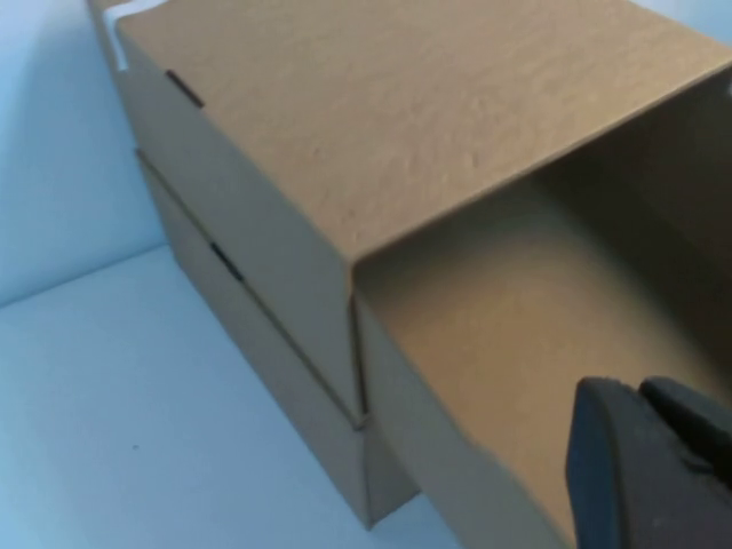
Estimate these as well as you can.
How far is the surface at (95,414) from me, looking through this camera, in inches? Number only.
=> 23.4
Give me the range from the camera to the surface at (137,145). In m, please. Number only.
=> 0.589
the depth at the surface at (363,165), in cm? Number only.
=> 34.2
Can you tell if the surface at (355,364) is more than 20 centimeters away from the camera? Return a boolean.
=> true
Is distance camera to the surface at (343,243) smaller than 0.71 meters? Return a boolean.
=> true
